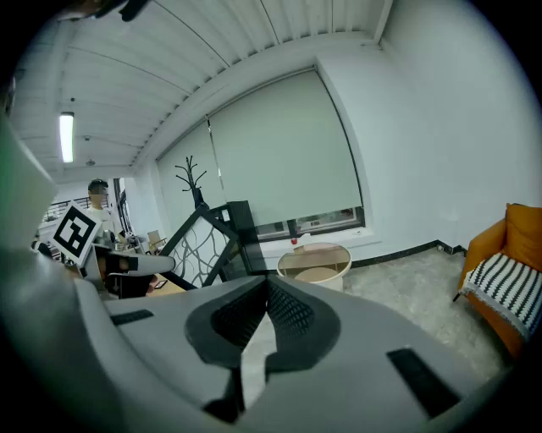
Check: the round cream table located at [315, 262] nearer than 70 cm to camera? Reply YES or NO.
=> NO
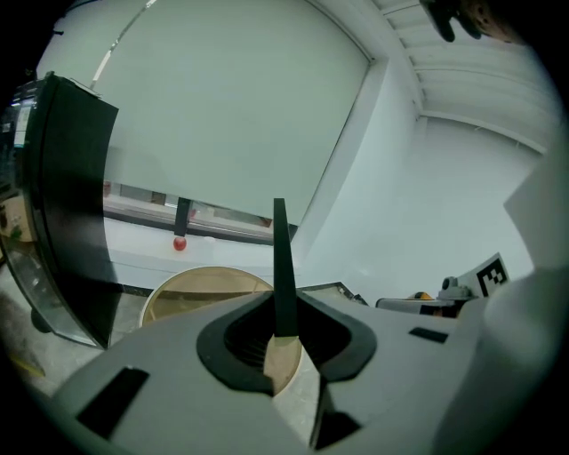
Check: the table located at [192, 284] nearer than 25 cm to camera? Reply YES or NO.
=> NO
